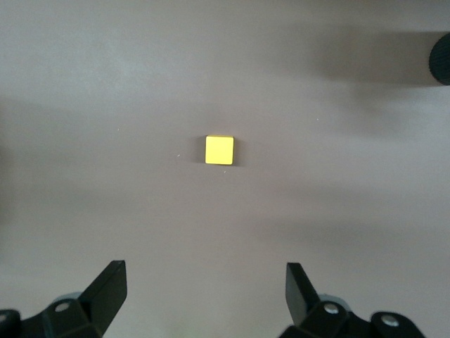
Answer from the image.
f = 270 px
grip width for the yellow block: 0.05 metres
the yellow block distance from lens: 0.50 metres
